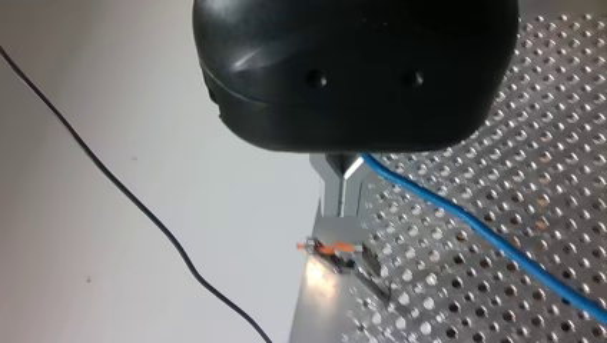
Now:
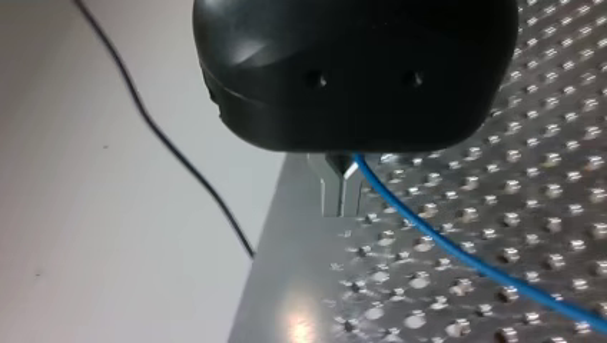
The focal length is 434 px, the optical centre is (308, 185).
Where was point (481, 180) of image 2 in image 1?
[435, 328]
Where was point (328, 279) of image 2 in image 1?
out of view
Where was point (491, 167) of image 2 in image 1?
[443, 317]
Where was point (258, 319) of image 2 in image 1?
out of view
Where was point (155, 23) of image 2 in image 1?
[187, 149]
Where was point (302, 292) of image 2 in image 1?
out of view
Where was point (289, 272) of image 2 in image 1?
out of view
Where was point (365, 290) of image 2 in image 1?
out of view
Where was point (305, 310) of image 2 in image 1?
out of view
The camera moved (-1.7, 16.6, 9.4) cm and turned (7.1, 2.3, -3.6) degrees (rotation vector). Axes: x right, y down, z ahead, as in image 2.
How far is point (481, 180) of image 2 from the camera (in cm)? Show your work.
Match in image 1: (435, 328)
Lens distortion: small
With the camera's turn undone = (435, 328) rotated by (-7.1, -2.3, 3.6) degrees = (411, 396)
Disparity in y = 396 - 180 = 216 px
Pixels from centre = 396 - 185 = 211 px
Depth = (focal length * move down - pixels from centre * move ahead) / disparity = (434 * 16.6 - 211 * 9.4) / 216 = (7204.4 - 1983.4) / 216 = 5221 / 216 = 24.2 cm
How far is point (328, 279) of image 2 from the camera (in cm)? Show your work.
Match in image 1: out of view, so can't triangulate
Depth by eye ≈ 23.4 cm
